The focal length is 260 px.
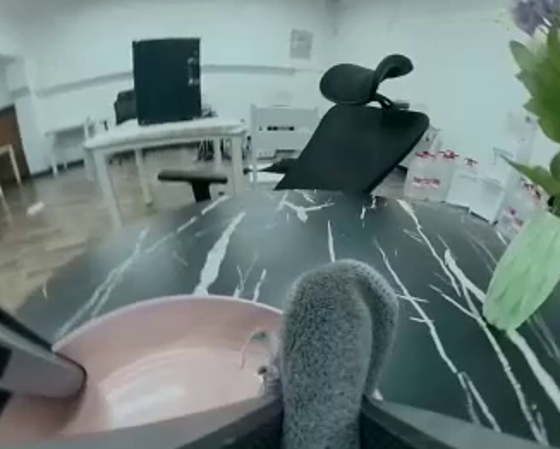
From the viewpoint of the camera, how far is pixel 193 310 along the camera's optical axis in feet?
0.648

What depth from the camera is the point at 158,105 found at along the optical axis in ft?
4.821

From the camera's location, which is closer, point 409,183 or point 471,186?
point 471,186

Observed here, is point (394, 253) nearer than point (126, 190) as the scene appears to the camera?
Yes

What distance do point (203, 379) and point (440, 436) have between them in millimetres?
164

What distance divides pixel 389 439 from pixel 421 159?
9.819 feet

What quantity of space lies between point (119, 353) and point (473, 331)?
314mm

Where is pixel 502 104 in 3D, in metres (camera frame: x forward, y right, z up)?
(1.942, 2.111, 1.312)

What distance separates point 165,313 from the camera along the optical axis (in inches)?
7.68

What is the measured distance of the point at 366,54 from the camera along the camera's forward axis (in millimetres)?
3794

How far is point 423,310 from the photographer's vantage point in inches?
8.73

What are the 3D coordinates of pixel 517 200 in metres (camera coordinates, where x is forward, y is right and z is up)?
(1.761, 2.102, 0.309)

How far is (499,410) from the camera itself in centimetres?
11.7

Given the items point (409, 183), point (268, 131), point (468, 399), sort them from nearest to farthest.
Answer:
1. point (468, 399)
2. point (268, 131)
3. point (409, 183)

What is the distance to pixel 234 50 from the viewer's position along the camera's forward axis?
426.3 cm

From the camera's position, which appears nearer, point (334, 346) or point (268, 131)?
point (334, 346)

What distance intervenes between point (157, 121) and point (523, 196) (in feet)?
9.342

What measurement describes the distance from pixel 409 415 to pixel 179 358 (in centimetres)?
17.4

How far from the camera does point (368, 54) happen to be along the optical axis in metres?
3.756

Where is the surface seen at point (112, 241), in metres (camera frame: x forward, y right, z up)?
(0.357, -0.244, -0.018)

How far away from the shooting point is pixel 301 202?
0.472 m

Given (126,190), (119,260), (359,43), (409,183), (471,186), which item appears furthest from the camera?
(359,43)

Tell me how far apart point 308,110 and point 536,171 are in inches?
54.15
